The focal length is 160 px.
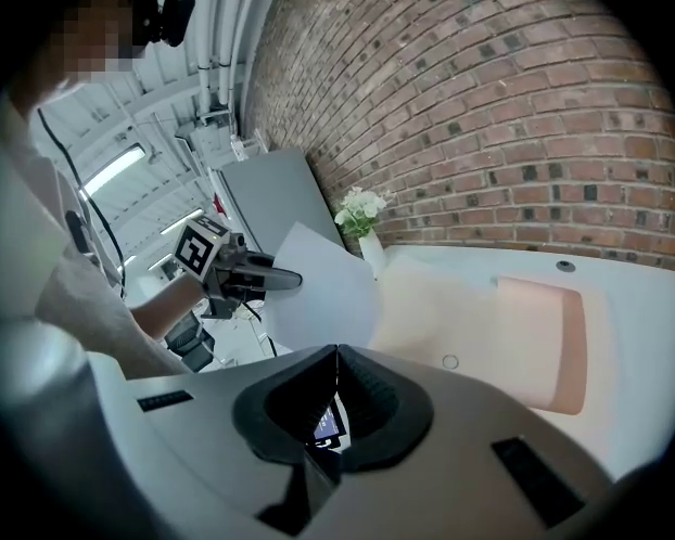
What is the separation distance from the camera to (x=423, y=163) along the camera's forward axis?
0.485m

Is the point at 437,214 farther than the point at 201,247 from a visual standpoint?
Yes

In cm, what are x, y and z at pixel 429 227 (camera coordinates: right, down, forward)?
(38.0, -17.8, 61.7)

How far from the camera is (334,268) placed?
28.0 centimetres

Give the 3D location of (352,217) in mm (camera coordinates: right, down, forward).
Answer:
(43, -156, 473)

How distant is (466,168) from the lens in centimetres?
38.5

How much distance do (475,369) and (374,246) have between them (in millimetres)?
441

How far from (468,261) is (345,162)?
29.04 inches

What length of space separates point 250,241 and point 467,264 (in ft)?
3.177

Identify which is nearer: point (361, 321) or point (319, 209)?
point (361, 321)

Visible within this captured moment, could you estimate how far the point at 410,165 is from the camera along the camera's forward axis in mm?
528

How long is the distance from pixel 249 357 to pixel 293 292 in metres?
1.928

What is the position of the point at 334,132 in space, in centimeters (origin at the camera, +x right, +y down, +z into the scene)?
(-1.5, -71.0, 70.2)

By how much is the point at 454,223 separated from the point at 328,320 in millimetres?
574

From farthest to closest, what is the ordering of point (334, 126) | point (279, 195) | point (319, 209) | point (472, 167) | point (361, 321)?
point (319, 209), point (279, 195), point (334, 126), point (472, 167), point (361, 321)

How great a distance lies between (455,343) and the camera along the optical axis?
261mm

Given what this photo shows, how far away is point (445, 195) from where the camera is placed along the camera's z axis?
492 millimetres

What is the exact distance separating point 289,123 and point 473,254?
136.0cm

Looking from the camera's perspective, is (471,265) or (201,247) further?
(471,265)

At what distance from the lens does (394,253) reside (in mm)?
747

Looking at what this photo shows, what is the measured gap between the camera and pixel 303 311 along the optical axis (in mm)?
272

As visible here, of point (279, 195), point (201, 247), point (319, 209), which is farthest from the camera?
point (319, 209)

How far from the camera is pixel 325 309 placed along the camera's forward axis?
0.271 metres
